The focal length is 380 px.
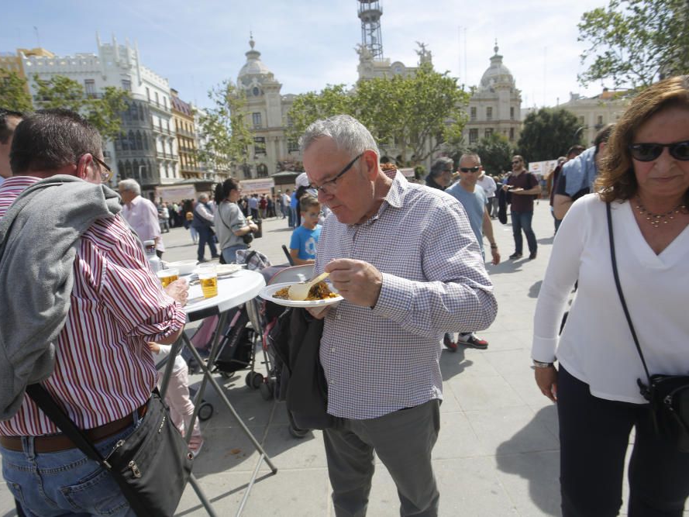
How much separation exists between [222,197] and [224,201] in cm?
7

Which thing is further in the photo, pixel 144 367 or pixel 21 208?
pixel 144 367

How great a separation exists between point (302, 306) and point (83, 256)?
708 millimetres

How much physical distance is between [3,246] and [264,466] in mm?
2148

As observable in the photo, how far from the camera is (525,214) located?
7.59 m

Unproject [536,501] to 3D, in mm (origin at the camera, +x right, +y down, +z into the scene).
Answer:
(1048, 1325, 2130)

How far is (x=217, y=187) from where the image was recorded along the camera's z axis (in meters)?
4.98

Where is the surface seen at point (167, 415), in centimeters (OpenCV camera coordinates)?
(-69, 61, 146)

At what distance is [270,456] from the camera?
2.67m

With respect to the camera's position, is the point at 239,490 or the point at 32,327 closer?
the point at 32,327

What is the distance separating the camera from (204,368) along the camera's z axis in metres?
2.43

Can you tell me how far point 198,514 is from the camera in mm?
2216

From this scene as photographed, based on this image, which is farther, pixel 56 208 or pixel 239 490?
pixel 239 490

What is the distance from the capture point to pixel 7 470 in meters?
1.20

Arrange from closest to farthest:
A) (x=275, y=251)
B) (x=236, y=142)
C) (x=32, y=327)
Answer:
1. (x=32, y=327)
2. (x=275, y=251)
3. (x=236, y=142)

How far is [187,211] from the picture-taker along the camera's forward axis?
23.0m

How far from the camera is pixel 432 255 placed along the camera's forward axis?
135 cm

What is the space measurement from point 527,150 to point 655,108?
4982cm

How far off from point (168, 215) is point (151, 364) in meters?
24.9

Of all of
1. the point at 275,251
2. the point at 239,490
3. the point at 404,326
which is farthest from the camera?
the point at 275,251

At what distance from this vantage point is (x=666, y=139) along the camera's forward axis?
1.33 m

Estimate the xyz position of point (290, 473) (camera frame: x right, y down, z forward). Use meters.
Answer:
(-0.35, 1.39, 2.48)

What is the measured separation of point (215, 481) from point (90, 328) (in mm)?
1784
